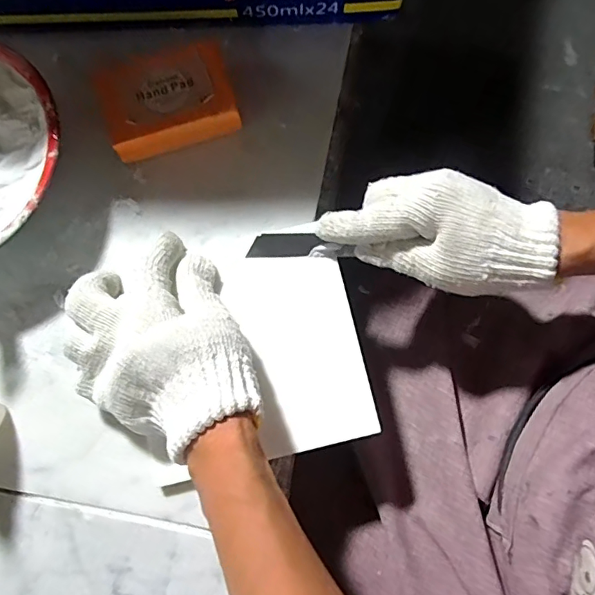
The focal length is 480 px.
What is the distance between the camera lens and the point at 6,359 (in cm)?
33.6

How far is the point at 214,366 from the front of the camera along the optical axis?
27.3 cm

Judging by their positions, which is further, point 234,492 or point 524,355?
point 524,355

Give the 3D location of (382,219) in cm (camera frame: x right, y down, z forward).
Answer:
(5.4, -4.9, 30.2)

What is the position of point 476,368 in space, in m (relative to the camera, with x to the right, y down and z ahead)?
(0.149, 0.059, 0.398)

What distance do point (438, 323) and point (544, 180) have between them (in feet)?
3.23

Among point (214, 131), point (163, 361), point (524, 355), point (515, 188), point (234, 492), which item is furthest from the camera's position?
point (515, 188)

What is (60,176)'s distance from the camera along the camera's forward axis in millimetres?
354

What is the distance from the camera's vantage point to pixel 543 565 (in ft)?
0.94

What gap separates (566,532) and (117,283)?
0.32m

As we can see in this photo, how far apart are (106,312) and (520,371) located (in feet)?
1.02

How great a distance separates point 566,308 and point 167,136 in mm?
338

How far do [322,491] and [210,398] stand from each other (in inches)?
9.13

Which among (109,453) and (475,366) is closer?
(109,453)

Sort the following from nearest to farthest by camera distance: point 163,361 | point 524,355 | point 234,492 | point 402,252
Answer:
point 234,492 < point 163,361 < point 402,252 < point 524,355

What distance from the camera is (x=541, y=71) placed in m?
1.22

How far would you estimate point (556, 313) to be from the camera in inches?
15.47

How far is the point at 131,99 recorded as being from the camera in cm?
33.8

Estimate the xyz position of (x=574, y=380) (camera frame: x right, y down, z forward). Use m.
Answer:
(0.191, 0.058, 0.332)

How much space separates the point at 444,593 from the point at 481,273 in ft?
0.80

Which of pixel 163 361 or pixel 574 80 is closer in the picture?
pixel 163 361

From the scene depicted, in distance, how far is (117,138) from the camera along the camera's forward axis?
0.34 metres

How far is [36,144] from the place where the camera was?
32.5 cm
